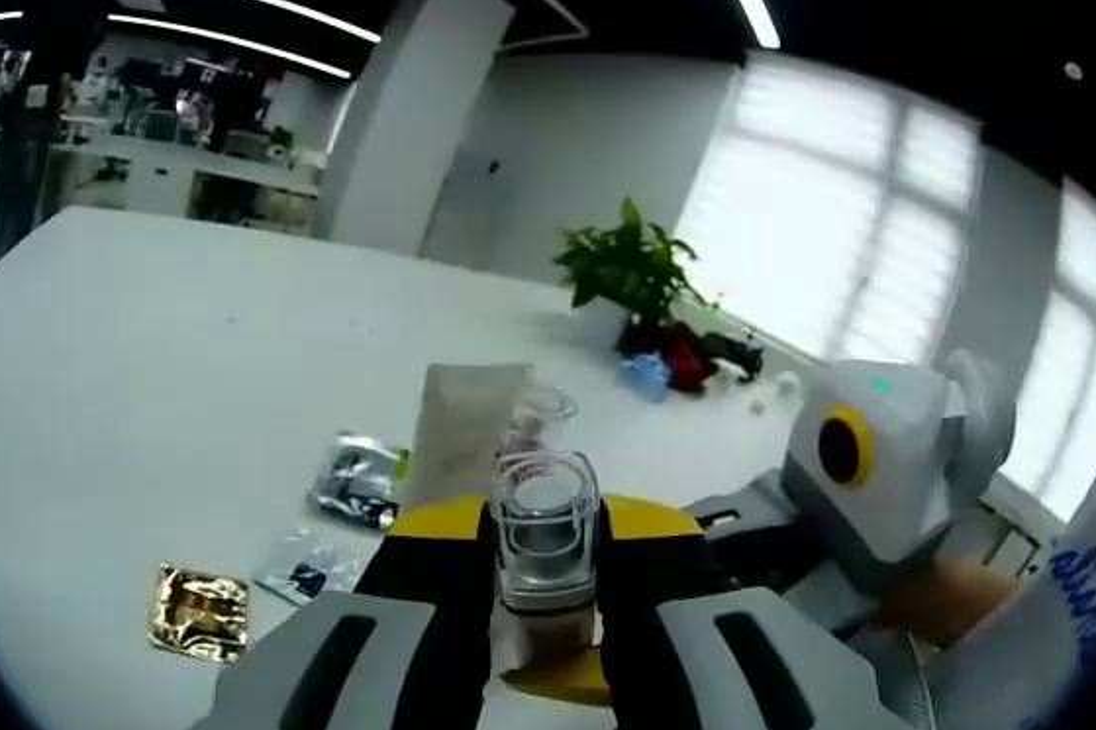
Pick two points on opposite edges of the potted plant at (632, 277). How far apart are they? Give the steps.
Real span ≈ 28.3 cm
Edges: (608, 229), (658, 329)
Span in the image = √((658 − 608)² + (329 − 229)²) = 112 px
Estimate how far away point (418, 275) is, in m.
1.07
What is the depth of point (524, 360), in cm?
76.8
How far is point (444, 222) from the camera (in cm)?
347.6
